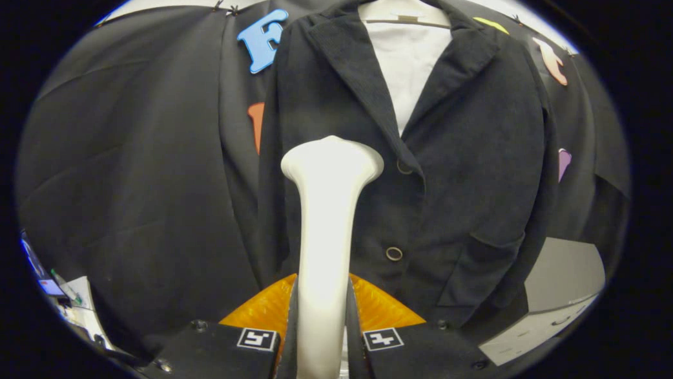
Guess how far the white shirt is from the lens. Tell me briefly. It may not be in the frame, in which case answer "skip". Estimated at 20.2 centimetres.
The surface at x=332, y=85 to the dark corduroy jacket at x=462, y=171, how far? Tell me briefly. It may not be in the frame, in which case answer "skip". Somewhere around 19.2 centimetres.
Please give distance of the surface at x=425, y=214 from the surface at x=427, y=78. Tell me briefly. Somewhere around 18.8 centimetres.
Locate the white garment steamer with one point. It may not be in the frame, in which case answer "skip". x=326, y=229
